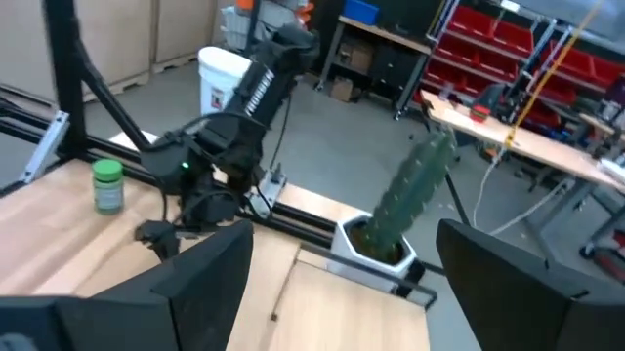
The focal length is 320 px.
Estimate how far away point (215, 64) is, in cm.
226.9
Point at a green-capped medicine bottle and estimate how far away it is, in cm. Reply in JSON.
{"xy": [107, 169], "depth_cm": 55.9}
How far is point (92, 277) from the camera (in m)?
0.489
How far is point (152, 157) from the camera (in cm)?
45.5
